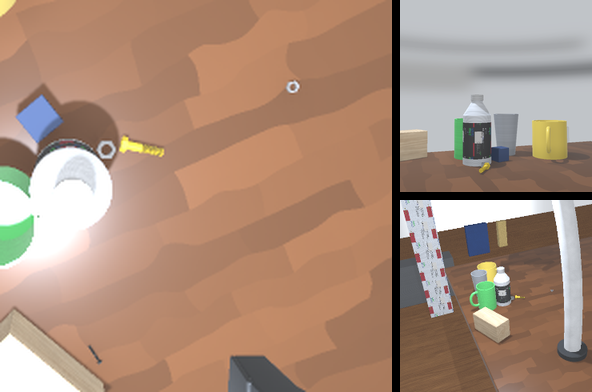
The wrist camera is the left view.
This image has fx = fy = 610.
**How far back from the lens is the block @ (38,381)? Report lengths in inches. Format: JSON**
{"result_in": 21}

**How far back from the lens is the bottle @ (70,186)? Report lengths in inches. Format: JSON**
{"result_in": 17}

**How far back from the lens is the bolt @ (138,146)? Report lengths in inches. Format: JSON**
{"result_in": 23}

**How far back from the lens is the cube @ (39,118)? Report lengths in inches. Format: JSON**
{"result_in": 21}

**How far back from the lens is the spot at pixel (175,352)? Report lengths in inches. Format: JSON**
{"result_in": 25}

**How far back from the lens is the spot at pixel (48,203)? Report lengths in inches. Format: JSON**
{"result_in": 18}

